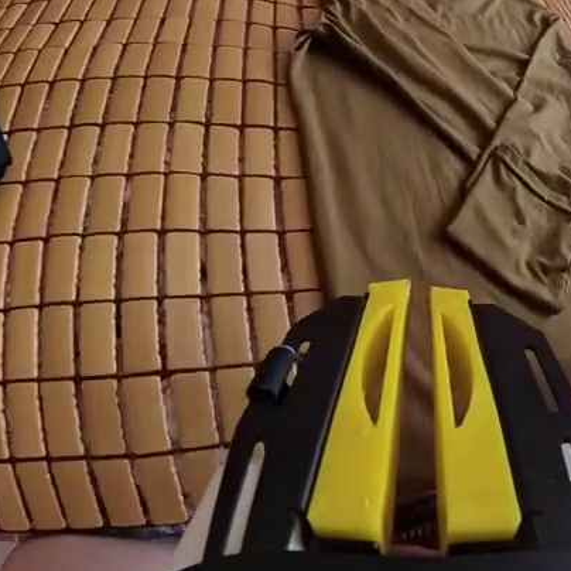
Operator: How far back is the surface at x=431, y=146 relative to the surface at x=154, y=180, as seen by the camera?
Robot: 4 centimetres.
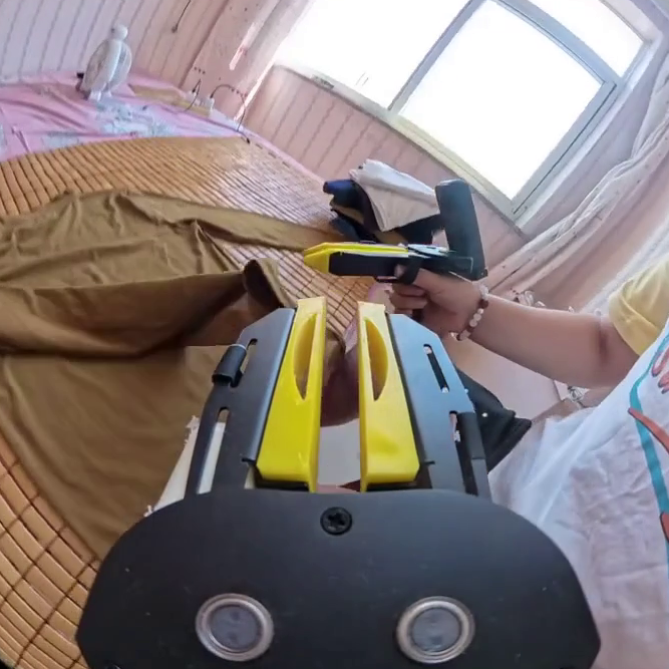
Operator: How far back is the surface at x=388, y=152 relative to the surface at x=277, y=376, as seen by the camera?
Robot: 129 centimetres.
